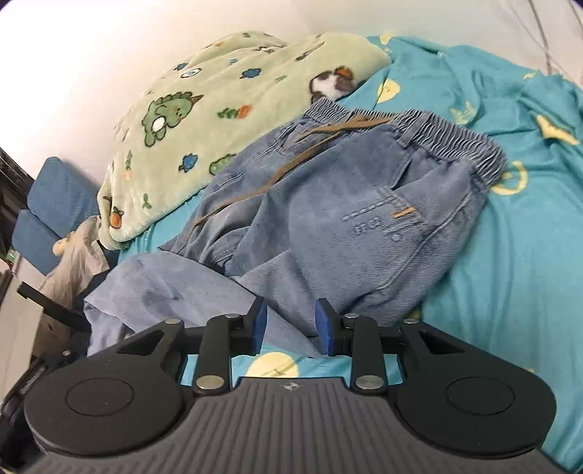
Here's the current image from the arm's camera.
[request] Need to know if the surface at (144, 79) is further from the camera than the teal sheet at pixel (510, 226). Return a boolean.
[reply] true
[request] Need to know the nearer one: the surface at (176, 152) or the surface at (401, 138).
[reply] surface at (401, 138)
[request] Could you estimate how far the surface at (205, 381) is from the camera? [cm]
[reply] 5.7
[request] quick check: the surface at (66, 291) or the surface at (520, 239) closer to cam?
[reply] surface at (520, 239)
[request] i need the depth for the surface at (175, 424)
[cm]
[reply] 4.2
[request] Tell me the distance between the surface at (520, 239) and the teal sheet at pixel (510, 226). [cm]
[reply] 1.5
